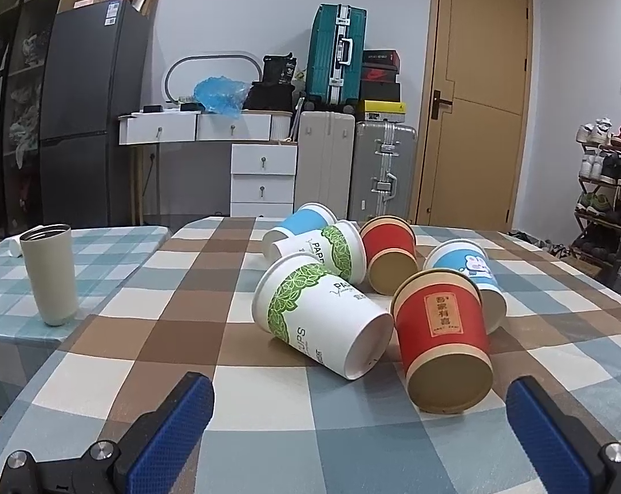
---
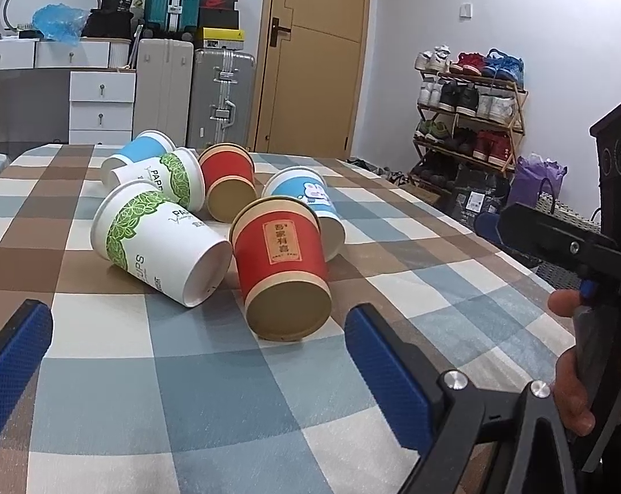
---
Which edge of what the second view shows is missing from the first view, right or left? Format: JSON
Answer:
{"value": "right"}
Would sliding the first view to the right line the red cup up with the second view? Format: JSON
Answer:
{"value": "no"}
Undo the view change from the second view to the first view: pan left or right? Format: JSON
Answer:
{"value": "right"}
